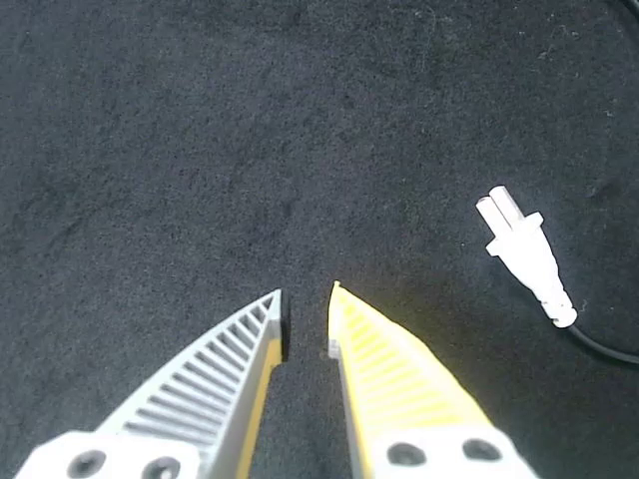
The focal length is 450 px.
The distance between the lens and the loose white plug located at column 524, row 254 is 16.2 cm.
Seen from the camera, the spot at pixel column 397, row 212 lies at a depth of 18.0 cm.
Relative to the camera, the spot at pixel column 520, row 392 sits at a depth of 16.3 cm.
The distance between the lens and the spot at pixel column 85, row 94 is 20.5 cm.
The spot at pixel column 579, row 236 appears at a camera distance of 17.1 cm.
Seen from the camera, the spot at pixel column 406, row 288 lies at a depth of 17.4 cm.
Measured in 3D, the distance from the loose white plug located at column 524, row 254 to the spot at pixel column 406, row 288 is 4.3 cm.
